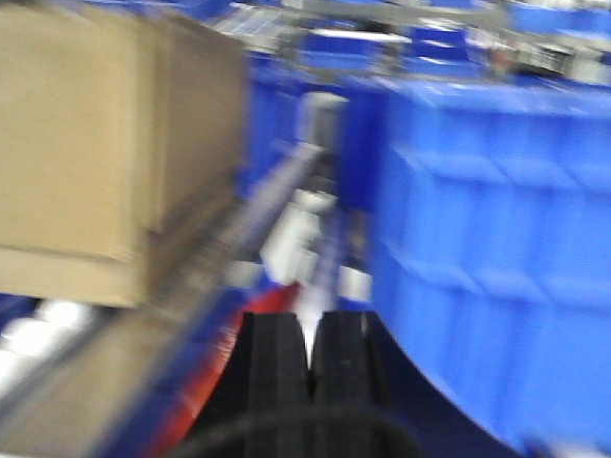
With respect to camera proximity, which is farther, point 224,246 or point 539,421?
point 224,246

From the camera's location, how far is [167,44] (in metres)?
0.346

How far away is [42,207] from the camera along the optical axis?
0.343m

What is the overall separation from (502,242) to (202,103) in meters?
0.287

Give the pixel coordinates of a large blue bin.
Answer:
[516, 228]

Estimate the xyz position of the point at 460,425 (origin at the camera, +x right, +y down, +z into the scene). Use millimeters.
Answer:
(23, 29, 77)

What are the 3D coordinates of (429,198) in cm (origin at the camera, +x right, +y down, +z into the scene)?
(5.5, -1.4, 22.7)

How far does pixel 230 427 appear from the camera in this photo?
0.259 ft

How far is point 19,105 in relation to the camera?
32.6 centimetres

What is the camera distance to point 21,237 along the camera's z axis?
1.157ft

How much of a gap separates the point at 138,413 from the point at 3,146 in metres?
0.195

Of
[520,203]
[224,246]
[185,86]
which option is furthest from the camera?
[224,246]

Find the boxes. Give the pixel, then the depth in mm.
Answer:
[91,145], 326 mm

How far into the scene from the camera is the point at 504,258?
230mm

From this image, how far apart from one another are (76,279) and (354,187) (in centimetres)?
40.4

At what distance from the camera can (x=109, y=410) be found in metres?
0.271

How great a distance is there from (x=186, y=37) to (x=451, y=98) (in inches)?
9.33

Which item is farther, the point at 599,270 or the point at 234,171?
the point at 234,171

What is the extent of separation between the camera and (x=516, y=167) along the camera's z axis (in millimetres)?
218
